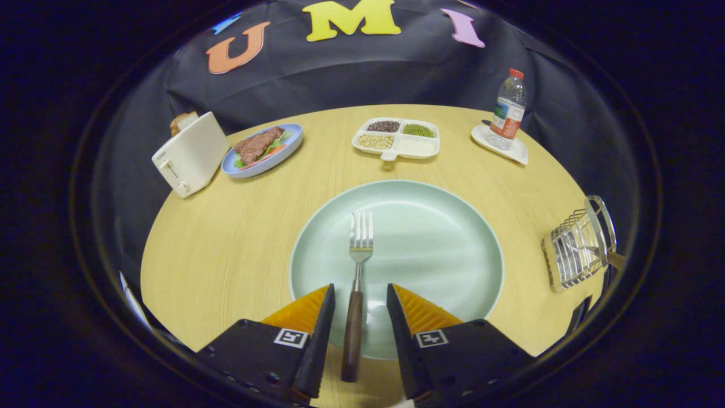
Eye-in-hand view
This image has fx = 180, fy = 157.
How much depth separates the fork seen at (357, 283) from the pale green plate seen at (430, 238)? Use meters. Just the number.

0.039

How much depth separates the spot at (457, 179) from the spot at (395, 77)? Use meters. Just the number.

0.252

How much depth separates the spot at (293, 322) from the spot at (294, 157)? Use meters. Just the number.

0.244

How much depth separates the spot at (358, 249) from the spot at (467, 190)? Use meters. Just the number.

0.059

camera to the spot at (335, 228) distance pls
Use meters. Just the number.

0.195

